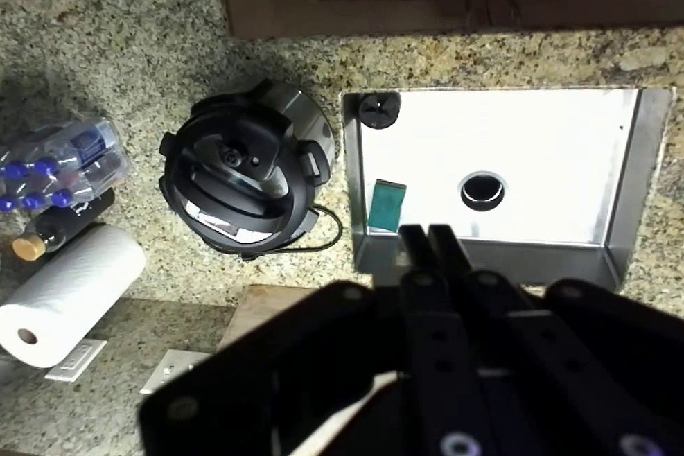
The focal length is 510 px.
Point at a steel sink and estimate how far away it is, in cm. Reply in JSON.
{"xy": [643, 135], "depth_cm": 88.2}
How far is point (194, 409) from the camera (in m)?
0.085
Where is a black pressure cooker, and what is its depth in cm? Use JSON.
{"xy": [244, 170], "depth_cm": 72.2}
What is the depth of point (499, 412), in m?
0.085
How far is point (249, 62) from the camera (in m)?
0.898
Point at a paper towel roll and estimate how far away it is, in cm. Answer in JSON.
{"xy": [71, 294], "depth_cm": 96.4}
